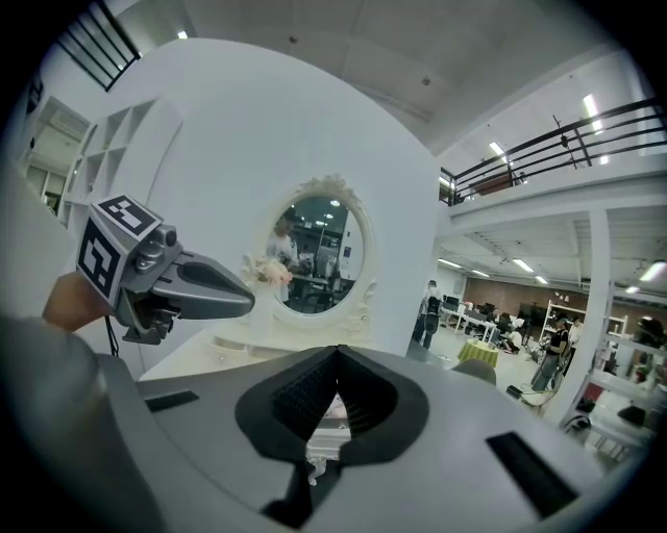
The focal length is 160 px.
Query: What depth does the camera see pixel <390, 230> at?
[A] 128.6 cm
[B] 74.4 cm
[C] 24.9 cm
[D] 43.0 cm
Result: B
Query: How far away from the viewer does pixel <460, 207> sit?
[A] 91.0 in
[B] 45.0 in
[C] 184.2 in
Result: A
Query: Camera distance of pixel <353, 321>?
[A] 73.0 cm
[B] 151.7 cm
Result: A
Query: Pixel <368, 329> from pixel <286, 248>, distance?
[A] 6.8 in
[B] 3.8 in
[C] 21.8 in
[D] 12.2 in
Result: C
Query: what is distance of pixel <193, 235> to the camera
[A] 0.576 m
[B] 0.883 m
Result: A
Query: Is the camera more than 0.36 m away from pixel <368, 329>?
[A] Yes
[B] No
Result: A
